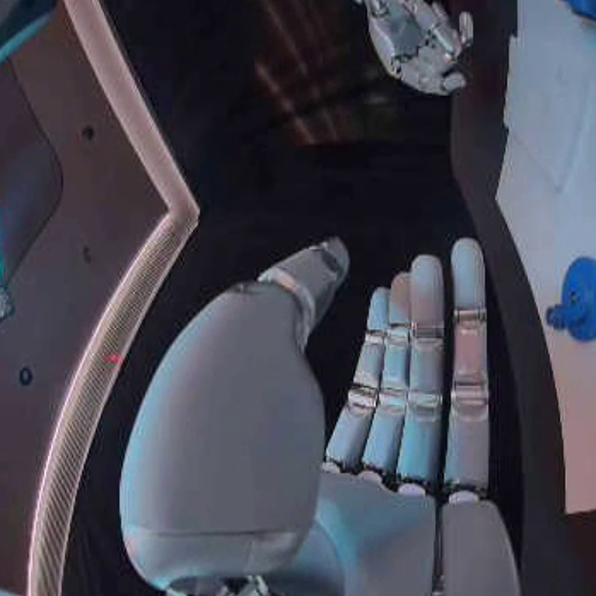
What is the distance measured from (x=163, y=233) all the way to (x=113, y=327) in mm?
580

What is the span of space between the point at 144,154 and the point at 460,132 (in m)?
1.828

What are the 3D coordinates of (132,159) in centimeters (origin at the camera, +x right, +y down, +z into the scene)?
(-115.6, -80.9, 131.6)

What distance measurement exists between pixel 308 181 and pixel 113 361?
1380 millimetres

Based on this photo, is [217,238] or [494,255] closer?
[494,255]

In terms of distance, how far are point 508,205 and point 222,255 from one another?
1.143 metres

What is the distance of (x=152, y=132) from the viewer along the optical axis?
4.645 ft

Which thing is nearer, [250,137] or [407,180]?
[407,180]

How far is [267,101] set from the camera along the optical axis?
3.156 ft

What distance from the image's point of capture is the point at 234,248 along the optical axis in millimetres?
1131

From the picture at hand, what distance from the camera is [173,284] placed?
1.301 m

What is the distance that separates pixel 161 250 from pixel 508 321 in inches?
66.88

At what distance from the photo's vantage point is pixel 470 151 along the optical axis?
0.396 meters

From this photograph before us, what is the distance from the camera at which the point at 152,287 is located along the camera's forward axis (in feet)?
4.419

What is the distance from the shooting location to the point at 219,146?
4.155ft

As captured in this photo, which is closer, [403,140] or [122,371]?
[403,140]

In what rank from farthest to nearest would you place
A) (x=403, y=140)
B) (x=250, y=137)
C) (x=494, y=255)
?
(x=250, y=137), (x=403, y=140), (x=494, y=255)

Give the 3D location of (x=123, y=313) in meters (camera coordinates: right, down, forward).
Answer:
(-1.074, 0.041, 1.206)

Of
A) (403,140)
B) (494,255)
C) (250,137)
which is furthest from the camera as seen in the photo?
(250,137)

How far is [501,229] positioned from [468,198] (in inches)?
7.92

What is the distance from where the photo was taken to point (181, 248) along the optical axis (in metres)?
1.488

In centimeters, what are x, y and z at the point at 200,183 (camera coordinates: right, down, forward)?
(-71.1, -68.3, 157.0)

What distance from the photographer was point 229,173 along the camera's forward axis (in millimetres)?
1381
